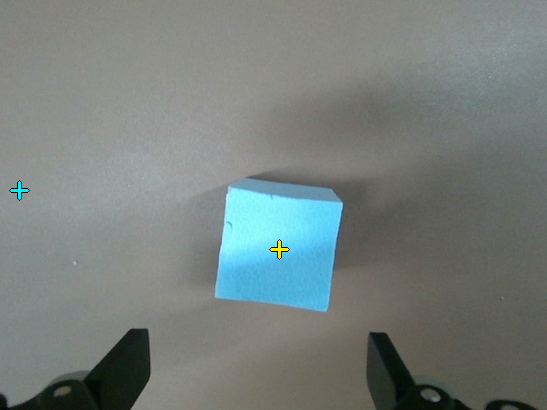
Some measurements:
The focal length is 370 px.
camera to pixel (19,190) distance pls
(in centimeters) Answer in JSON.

{"value_cm": 24.8}

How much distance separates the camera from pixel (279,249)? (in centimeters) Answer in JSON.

{"value_cm": 18.1}

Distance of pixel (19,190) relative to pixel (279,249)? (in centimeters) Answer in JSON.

{"value_cm": 18.6}

